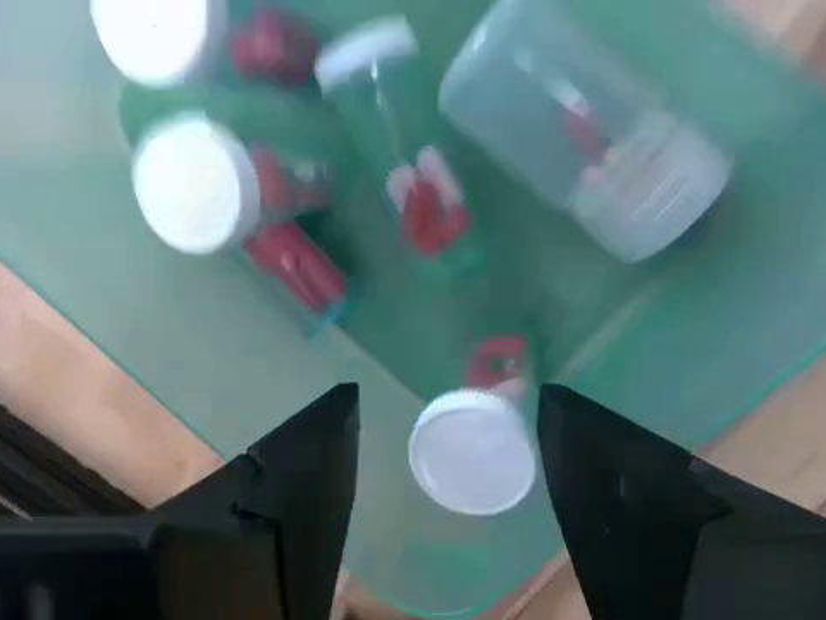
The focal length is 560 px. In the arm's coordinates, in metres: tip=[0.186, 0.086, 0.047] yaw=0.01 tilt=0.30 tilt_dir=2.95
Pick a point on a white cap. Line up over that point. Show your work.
White cap: pixel (195, 179)
Where the gripper would land: (508, 310)
Gap right in the image ≈ -0.072 m
Gap up in the image ≈ 0.043 m
Image right, in the arm's axes = (cos(yaw), sin(yaw)) = (cos(0.01), sin(0.01)) = (1.000, 0.010)
Image up, in the arm's axes = (-sin(yaw), cos(yaw)) = (-0.010, 1.000)
Move = gap right * image right + gap up * image up = -0.072 * (1.000, 0.010) + 0.043 * (-0.010, 1.000) = (-0.072, 0.042) m
New position = tip + move = (0.186, 0.086) + (-0.072, 0.042) = (0.114, 0.128) m
Length of the move = sqrt((-0.072)^2 + 0.042^2) = 0.083 m
Already lined up (within 0.02 m)? 0.083 >= 0.02, so no
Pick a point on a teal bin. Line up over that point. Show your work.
Teal bin: pixel (4, 112)
Where the gripper would land: (508, 310)
Gap right in the image ≈ -0.190 m
Gap up in the image ≈ 0.064 m
Image right, in the arm's axes = (cos(yaw), sin(yaw)) = (cos(0.01), sin(0.01)) = (1.000, 0.010)
Image up, in the arm's axes = (-sin(yaw), cos(yaw)) = (-0.010, 1.000)
Move = gap right * image right + gap up * image up = -0.190 * (1.000, 0.010) + 0.064 * (-0.010, 1.000) = (-0.191, 0.062) m
New position = tip + move = (0.186, 0.086) + (-0.191, 0.062) = (-0.005, 0.148) m
Length of the move = sqrt((-0.191)^2 + 0.062^2) = 0.201 m
Already lined up (within 0.02 m)? 0.201 >= 0.02, so no
